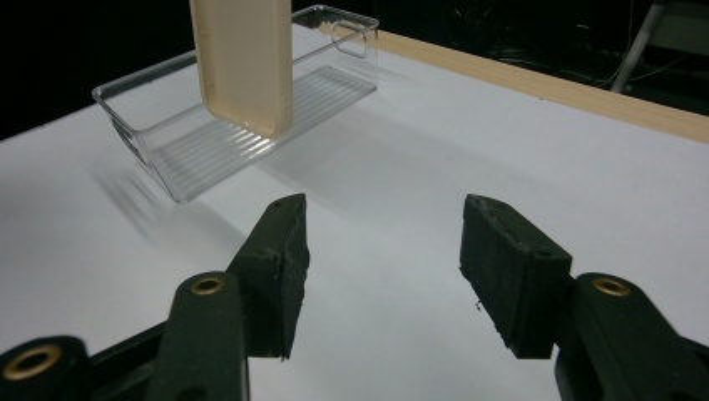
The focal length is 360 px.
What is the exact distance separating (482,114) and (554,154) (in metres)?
0.082

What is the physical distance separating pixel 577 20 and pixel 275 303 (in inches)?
69.94

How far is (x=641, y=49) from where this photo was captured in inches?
49.82

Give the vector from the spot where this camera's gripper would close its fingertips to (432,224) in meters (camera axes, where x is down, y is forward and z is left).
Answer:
(0.012, 0.156, -0.049)

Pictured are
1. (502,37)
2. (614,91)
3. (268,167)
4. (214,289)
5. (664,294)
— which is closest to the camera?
(214,289)

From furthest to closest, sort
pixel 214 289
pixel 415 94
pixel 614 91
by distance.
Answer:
pixel 614 91
pixel 415 94
pixel 214 289

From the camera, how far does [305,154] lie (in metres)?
0.338

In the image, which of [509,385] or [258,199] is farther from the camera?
[258,199]

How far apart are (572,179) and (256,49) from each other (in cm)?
25.6

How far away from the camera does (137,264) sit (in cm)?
26.1

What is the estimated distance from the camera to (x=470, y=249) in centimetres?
9.4

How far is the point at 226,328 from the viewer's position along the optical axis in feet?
0.186

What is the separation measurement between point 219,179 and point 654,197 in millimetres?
347

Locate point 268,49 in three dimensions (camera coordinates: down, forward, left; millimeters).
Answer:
(-83, 199, 47)

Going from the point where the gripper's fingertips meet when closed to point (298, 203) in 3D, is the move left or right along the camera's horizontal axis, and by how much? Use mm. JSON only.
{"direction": "left", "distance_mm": 23}

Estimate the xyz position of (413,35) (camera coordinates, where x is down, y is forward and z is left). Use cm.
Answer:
(-70.7, 156.0, -25.8)

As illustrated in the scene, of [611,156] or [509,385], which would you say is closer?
[509,385]

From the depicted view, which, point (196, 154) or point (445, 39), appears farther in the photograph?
point (445, 39)

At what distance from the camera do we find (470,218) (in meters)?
0.094

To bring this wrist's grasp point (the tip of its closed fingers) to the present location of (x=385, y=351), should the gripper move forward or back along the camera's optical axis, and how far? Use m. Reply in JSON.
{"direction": "forward", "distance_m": 0.093}

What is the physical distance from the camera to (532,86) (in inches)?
17.14

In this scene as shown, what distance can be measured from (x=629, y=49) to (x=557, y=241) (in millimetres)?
1629

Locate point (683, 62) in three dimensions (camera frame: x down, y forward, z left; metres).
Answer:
(-0.549, 1.444, -1.315)

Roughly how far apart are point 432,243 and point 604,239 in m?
0.117

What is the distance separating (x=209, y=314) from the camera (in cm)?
6.0

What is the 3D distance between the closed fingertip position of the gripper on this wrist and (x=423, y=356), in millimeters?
124

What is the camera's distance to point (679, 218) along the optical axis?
0.837 ft
